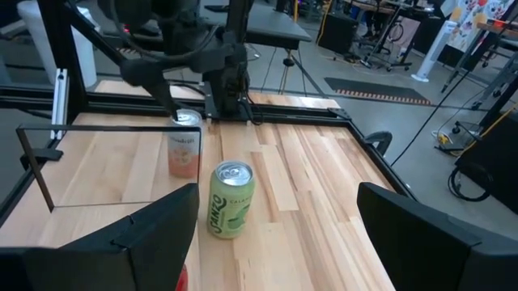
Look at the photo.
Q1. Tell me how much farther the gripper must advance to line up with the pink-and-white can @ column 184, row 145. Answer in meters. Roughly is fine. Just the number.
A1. 0.33

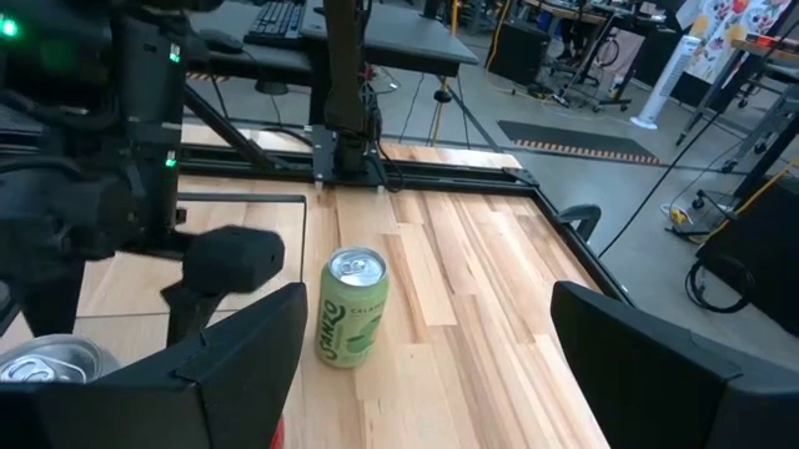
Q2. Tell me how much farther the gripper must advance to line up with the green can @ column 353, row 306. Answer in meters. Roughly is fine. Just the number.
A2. 0.22

